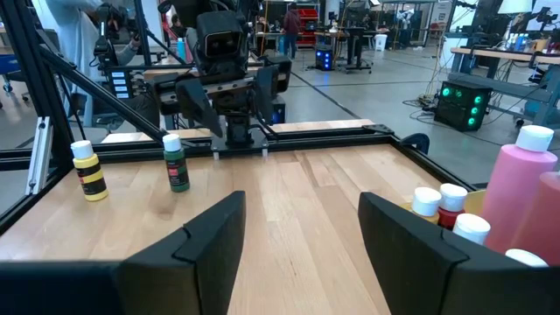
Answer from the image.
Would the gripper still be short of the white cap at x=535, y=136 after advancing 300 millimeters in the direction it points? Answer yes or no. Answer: no
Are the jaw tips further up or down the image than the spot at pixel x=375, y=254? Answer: up
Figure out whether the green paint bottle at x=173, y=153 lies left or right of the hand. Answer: left
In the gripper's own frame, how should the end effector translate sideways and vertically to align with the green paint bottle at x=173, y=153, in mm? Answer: left 186 millimeters, then down 107 millimeters
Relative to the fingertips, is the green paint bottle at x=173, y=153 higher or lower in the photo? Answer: higher
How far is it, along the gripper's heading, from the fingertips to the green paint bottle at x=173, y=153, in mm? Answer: 348 millimeters
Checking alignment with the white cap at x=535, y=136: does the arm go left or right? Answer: right
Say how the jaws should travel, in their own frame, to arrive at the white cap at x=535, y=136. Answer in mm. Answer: right 267 millimeters, then down 32 millimeters, then forward 197 millimeters
